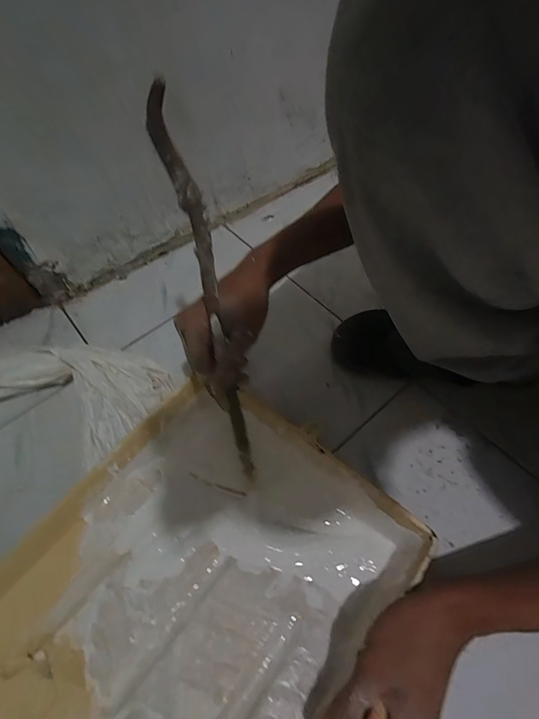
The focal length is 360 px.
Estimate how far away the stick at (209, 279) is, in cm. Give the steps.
Edge pixels: (148, 93), (252, 469)
True span ~ 32.9 cm
Span in pixels = sqrt((252 - 148)**2 + (469 - 93)**2) = 390 px
Depth = focal length * true span / span in pixels = 360 * 32.9 / 390 = 30.4 cm
